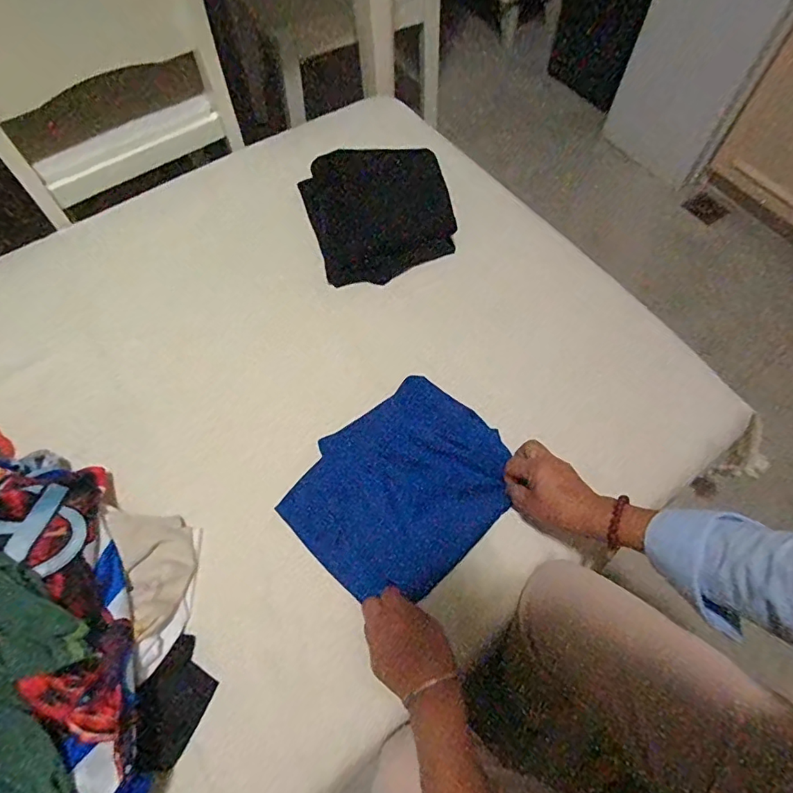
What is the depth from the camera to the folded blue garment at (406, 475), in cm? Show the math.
Edges: (325, 570), (479, 416)
Physical span across the line of sight ≈ 26.2 cm
Span in the image = √((479 - 325)² + (570 - 416)²) = 218 px
Focal length ≈ 500 px
Distance from the camera = focal length · physical span / span in the image = 500 · 26.2 / 218 = 60.1 cm
